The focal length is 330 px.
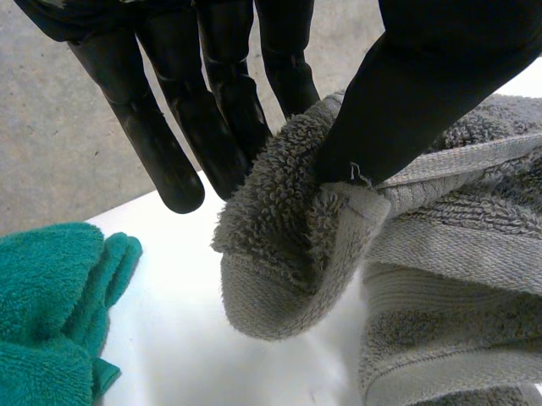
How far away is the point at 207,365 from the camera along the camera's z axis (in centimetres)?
22.4

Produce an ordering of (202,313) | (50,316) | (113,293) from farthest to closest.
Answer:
(113,293) → (202,313) → (50,316)

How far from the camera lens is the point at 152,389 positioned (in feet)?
0.72

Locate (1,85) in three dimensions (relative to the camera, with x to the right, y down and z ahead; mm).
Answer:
(-395, -176, 482)

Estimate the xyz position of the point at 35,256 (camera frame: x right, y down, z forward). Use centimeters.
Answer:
(-15.9, 3.4, 22.2)

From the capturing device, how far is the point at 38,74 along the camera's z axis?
498 millimetres

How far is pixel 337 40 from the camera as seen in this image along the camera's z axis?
0.73 m

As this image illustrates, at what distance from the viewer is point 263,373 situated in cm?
20.8

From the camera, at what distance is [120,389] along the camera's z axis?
0.23 meters

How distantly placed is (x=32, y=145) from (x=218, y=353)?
0.49 m

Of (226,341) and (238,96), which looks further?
(226,341)

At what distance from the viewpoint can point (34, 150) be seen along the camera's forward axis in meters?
0.52

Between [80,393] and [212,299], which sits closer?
[80,393]

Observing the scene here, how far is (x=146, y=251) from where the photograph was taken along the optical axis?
393 millimetres

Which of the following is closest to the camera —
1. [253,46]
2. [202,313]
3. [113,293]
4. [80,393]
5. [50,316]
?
[80,393]

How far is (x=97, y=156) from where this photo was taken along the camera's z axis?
56.6cm

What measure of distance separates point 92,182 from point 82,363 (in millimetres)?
443

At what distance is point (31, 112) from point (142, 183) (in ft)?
0.65

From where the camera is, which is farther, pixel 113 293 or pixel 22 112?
pixel 22 112

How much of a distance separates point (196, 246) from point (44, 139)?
1.145 ft

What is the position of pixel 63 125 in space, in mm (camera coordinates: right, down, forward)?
(-336, -129, 530)

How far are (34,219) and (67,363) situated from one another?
1.495 ft

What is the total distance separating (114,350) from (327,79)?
2.202 ft
